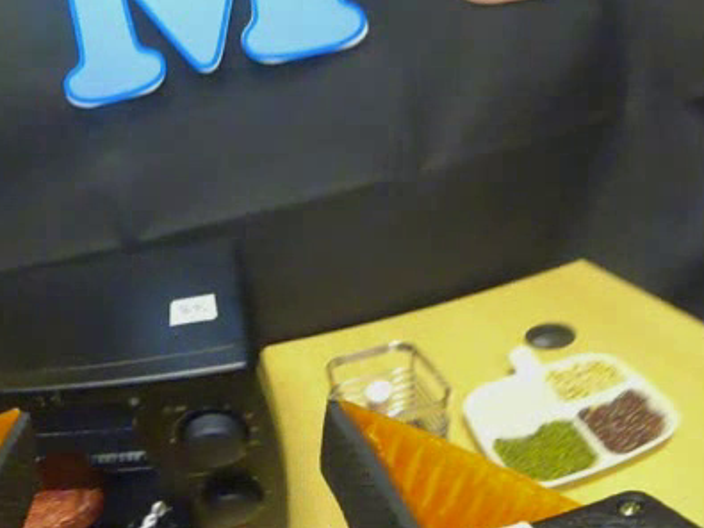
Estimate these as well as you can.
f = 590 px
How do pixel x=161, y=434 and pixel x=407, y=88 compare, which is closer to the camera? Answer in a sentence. Measured from the camera, the closer of pixel x=161, y=434 and pixel x=407, y=88 is pixel x=161, y=434.
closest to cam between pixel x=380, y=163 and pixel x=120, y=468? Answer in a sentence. Between pixel x=380, y=163 and pixel x=120, y=468, the one that comes first in depth is pixel x=120, y=468.
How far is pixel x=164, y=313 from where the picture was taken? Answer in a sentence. Seen from the camera, pixel x=164, y=313 lies at a depth of 36.9 cm.
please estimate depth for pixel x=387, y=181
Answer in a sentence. The camera sees pixel x=387, y=181 at a depth of 64.5 cm.
